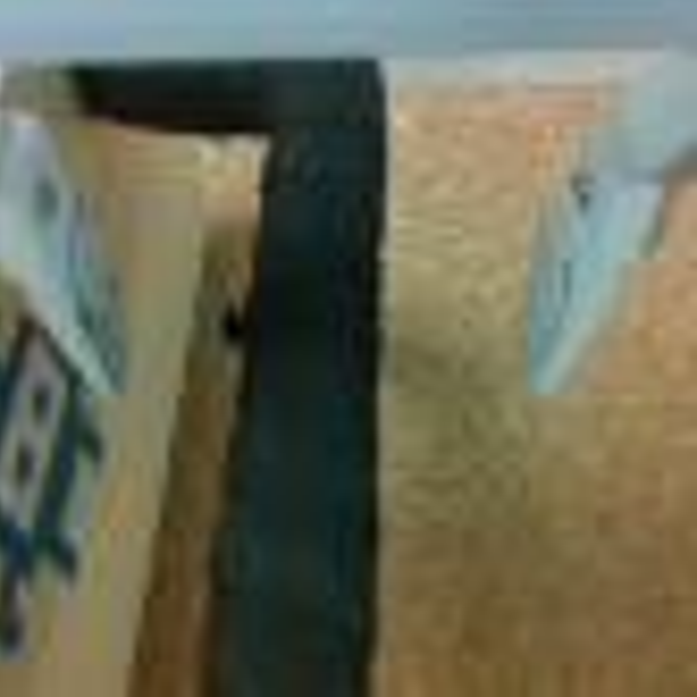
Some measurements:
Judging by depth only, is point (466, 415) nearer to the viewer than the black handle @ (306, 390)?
no
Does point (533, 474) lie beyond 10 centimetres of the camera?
yes
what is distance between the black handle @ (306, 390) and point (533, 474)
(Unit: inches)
It comes to 7.2 inches.
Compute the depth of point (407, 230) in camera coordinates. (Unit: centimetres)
Looks like 38.8 centimetres.
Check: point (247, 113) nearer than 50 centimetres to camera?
yes
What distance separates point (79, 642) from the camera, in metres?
That's 0.234 metres.
